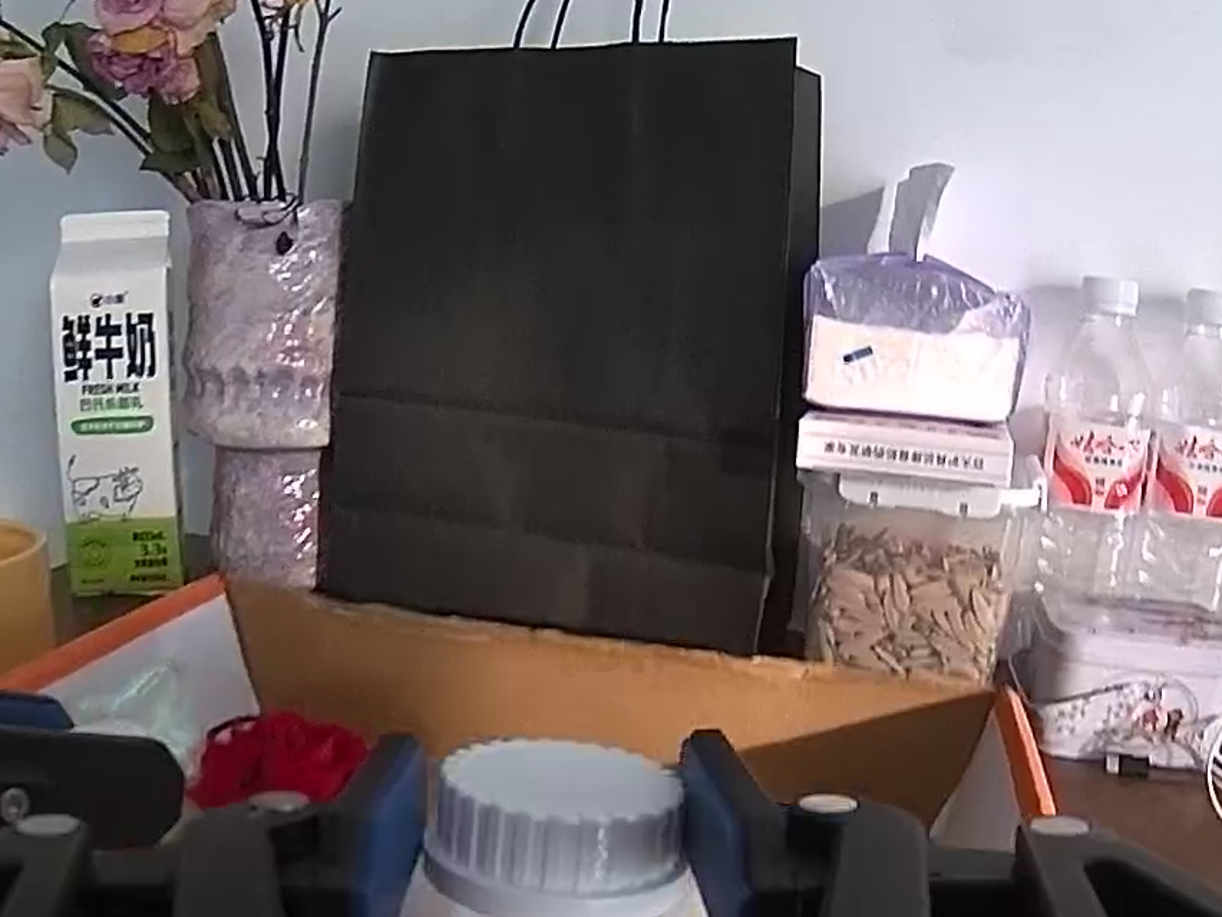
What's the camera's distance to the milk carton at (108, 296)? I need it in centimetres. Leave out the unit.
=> 58.2
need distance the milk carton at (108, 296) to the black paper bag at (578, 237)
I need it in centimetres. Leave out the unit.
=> 27.8
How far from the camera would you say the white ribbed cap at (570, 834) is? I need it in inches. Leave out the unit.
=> 4.8
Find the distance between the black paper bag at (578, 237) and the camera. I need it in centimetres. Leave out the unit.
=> 53.8
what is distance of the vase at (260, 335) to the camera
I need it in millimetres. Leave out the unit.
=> 600
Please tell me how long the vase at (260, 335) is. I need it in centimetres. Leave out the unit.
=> 14.3
